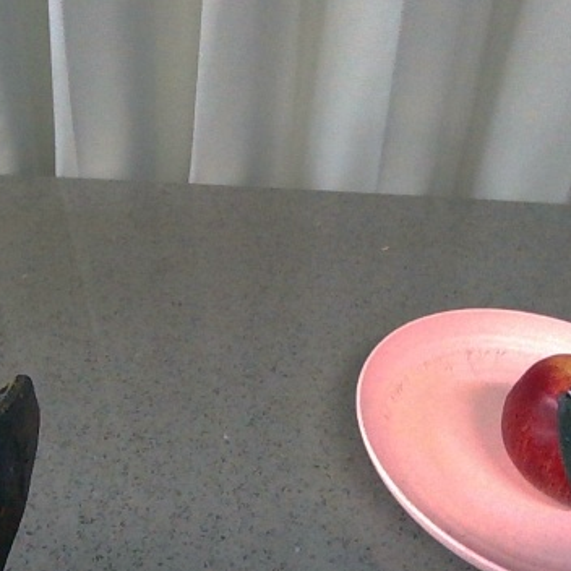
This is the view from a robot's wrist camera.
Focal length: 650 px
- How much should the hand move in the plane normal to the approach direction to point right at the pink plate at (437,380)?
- 13.6 cm right; 22.7 cm down.
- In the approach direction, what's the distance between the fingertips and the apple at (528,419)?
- 19.1 cm.
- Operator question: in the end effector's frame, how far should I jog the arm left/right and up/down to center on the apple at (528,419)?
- 15.6 cm right; 18.4 cm down.
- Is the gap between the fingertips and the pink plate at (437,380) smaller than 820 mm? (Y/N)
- Y.
